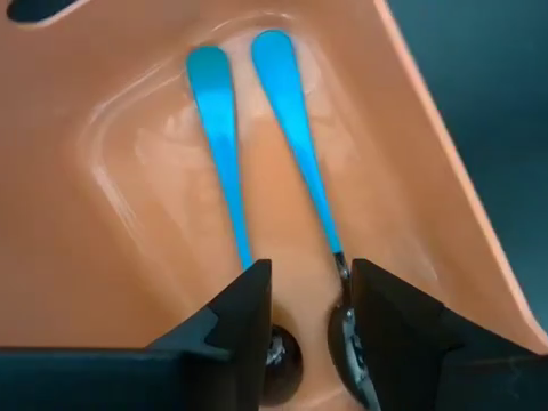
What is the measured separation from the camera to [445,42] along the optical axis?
0.158 metres

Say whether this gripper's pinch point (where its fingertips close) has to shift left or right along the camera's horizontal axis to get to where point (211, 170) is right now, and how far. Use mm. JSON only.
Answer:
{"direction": "left", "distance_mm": 39}

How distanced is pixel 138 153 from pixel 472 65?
15.1cm

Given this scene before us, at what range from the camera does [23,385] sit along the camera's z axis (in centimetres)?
3.6

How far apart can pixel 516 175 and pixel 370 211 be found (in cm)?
6.9

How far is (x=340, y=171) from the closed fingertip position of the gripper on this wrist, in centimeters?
6.9

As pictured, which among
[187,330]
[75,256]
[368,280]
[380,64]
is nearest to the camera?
[187,330]

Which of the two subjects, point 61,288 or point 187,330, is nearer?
point 187,330

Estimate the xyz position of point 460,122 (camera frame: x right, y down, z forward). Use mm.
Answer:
(83, -37, 164)

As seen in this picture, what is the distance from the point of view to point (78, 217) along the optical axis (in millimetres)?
153

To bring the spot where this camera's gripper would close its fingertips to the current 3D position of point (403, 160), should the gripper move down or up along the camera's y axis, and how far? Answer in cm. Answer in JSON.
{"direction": "up", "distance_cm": 3.9}

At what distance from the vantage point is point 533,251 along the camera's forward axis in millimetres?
173

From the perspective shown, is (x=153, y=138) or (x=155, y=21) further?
(x=153, y=138)

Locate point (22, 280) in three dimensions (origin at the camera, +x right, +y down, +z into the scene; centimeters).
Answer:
(-8.2, 2.4, 11.9)

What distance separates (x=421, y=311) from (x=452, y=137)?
0.118 meters

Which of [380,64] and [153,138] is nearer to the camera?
[380,64]

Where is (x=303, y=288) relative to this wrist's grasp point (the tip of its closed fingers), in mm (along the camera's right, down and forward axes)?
(3, 19, 67)

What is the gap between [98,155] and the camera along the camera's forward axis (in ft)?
0.534

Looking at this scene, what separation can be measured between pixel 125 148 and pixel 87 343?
81 mm

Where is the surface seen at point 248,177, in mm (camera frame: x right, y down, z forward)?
(-12, -13, 167)

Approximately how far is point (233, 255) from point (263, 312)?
0.093 m

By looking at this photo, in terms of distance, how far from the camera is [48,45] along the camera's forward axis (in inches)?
4.36

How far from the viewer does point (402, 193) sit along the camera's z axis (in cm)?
16.6

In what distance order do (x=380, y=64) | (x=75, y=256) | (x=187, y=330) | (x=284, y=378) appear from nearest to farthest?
(x=187, y=330), (x=380, y=64), (x=75, y=256), (x=284, y=378)

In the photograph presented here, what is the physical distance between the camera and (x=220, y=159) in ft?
0.526

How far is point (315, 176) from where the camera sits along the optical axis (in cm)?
16.2

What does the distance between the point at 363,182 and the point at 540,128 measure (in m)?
0.082
